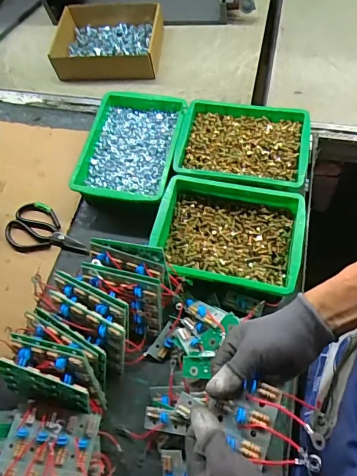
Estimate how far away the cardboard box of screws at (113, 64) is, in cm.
99.7
